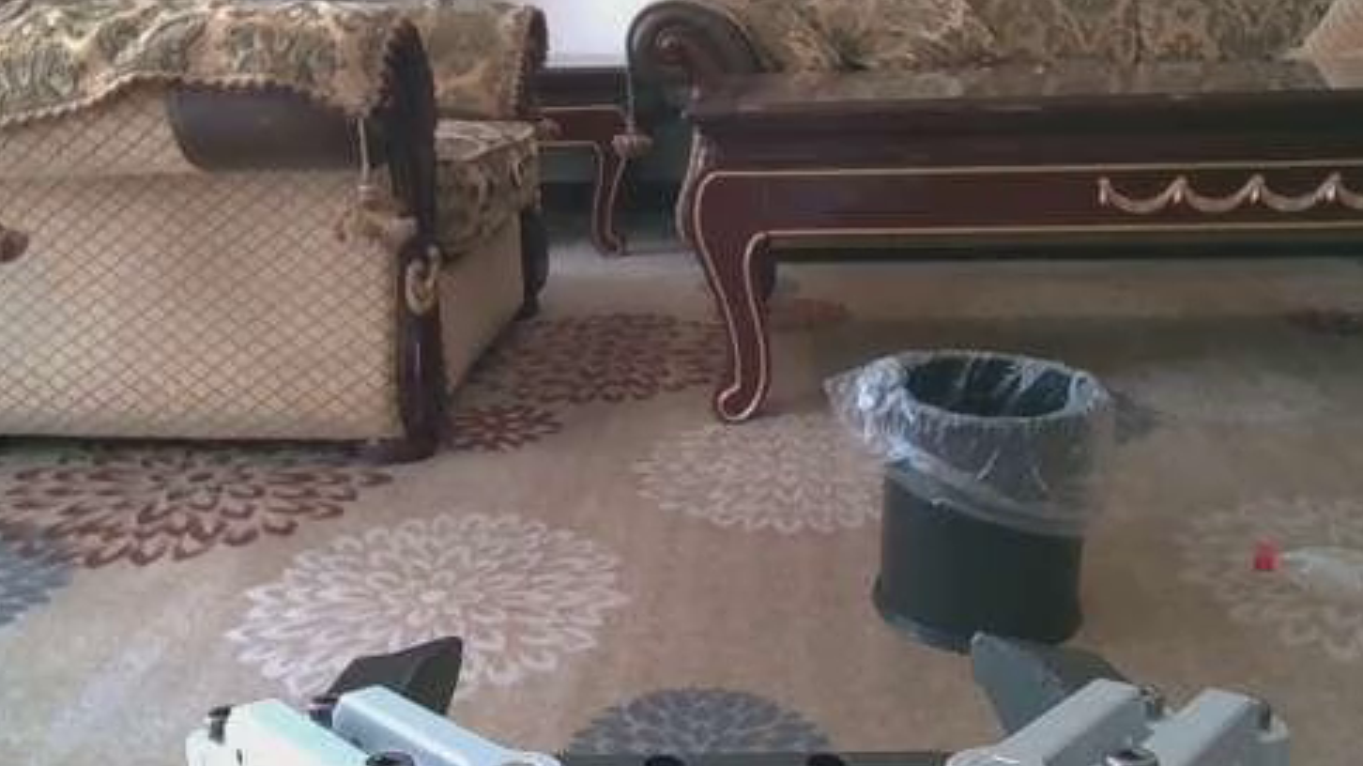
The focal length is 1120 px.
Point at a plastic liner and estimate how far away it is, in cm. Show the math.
Pixel: (1001, 437)
Endpoints: (829, 394), (1103, 462)
Size in the image = √((1103 − 829)² + (462 − 394)²) = 282 px
Real size ≈ 28.5 cm
Distance from the camera = focal length × real size / size in the image = 1120 × 28.5 / 282 = 113.2 cm
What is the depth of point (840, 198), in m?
1.696
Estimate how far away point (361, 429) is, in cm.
165.3
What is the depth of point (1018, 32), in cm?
320.4
